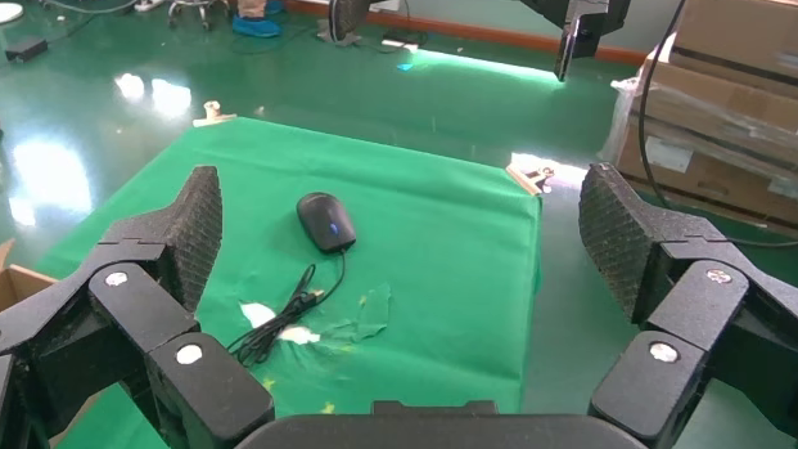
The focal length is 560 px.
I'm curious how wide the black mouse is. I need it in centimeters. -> 6.1 centimetres
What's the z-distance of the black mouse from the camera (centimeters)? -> 73.6 centimetres
